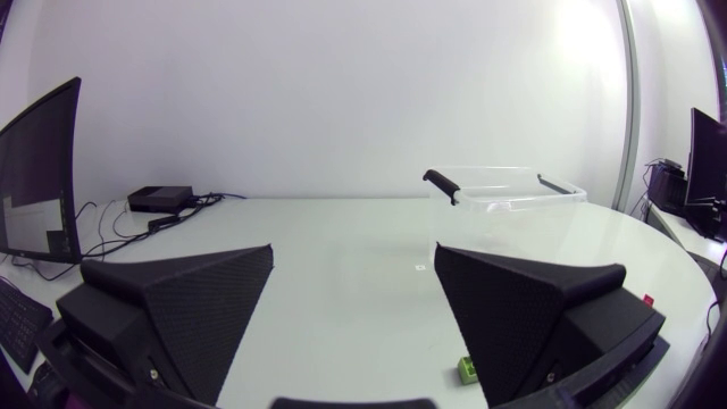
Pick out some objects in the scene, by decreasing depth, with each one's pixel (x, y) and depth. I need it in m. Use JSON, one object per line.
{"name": "clear plastic bin", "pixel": [502, 210], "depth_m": 0.290}
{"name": "green block", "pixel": [467, 372], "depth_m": 0.214}

